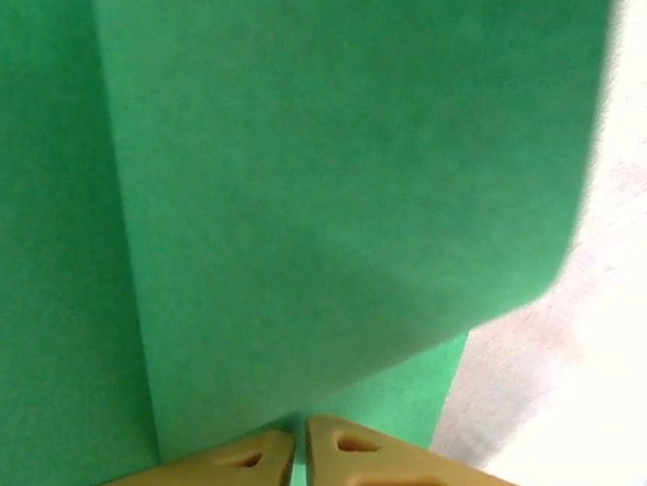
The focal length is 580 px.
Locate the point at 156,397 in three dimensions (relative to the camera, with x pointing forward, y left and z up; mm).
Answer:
(76, 22, -20)

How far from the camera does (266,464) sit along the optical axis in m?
0.076

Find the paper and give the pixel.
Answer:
[333, 99]

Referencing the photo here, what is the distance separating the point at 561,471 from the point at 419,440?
0.464ft

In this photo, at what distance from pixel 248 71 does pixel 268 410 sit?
2.02 inches

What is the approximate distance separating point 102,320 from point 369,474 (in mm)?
38

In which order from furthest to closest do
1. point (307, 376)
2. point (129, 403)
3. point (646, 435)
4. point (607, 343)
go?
point (646, 435) > point (607, 343) > point (307, 376) > point (129, 403)

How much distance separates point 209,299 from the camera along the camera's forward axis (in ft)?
0.243

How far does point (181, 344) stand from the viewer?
7.5 centimetres

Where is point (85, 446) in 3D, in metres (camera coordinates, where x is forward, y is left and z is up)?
(0.064, 0.027, -0.023)

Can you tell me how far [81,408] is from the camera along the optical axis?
6.2 cm

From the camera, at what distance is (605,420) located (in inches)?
9.45

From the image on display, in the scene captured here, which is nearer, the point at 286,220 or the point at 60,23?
the point at 60,23

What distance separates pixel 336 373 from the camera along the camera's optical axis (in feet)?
0.314

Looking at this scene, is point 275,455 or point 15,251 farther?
point 275,455

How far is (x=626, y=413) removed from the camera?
26.4 cm

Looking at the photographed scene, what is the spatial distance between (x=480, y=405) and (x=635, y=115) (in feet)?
0.232

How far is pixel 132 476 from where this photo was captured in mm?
72
